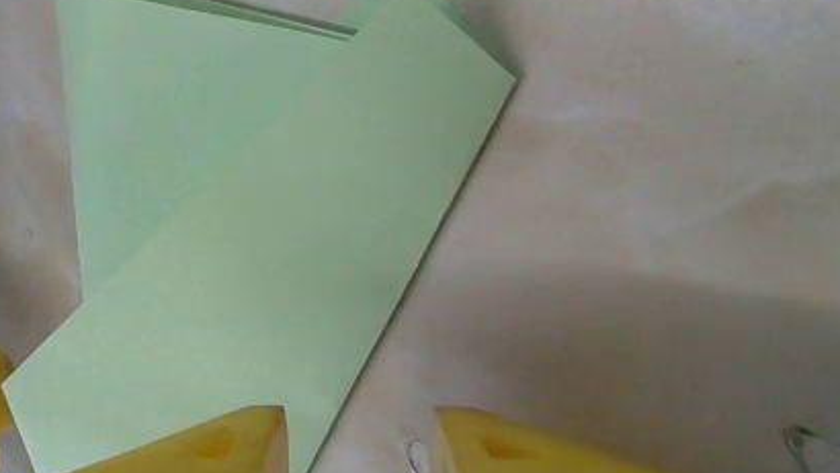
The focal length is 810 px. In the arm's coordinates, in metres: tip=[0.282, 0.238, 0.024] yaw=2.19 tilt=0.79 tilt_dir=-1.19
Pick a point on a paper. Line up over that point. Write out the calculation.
Paper: pixel (269, 164)
Going straight down, the gripper lands at: (439, 394)
Error right in the image ≈ -0.019 m
Error up in the image ≈ 0.029 m
Image right, in the arm's axes = (cos(yaw), sin(yaw)) = (cos(2.19), sin(2.19)) = (-0.580, 0.814)
Image up, in the arm's axes = (-sin(yaw), cos(yaw)) = (-0.814, -0.580)
Move = error right × image right + error up × image up = -0.019 × (-0.580, 0.814) + 0.029 × (-0.814, -0.580) = (-0.013, -0.032) m
New position = tip + move = (0.282, 0.238) + (-0.013, -0.032) = (0.269, 0.206) m
Length of the move = √((-0.013)² + (-0.032)²) = 0.035 m
Lined up to begin with (within 0.02 m)? 0.035 ≥ 0.02, so no
